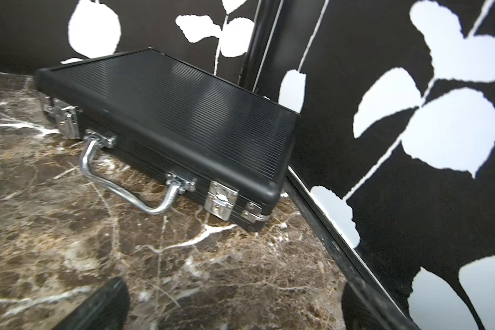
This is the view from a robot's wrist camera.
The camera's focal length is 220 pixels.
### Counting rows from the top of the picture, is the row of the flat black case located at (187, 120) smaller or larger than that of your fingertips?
The row number is smaller for the flat black case located at (187, 120).

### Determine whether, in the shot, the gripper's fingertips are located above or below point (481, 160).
In the shot, the gripper's fingertips are below point (481, 160).

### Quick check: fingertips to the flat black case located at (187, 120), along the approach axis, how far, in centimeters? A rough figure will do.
Around 18 centimeters forward.

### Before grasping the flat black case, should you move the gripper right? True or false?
false

